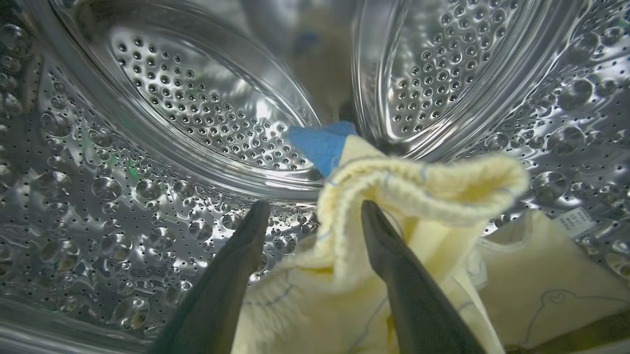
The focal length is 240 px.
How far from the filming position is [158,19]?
24.0cm

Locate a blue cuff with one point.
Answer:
[322,143]

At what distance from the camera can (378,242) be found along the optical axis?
0.272 feet

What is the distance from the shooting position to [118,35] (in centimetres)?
24.7

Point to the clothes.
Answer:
(433, 182)
